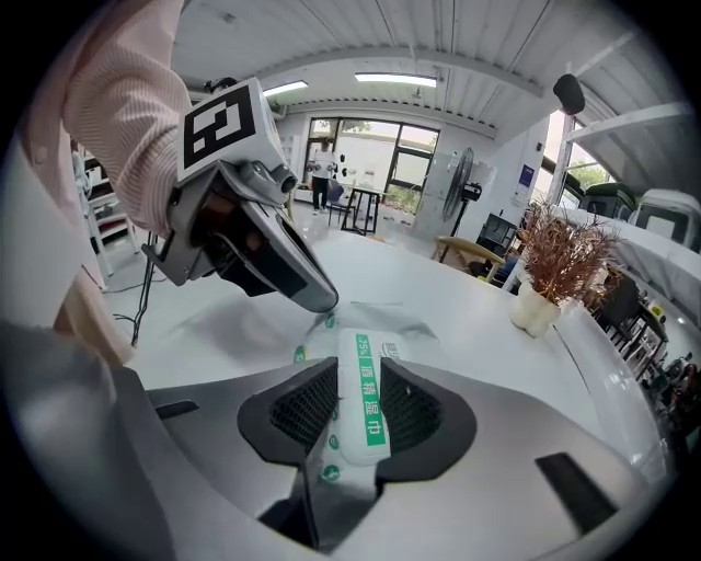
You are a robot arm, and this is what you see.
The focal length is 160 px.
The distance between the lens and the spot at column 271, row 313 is 18 cm.
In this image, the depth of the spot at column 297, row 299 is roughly 12 cm.
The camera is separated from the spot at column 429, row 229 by 334 cm.
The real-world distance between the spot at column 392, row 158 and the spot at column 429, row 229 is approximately 195 cm.
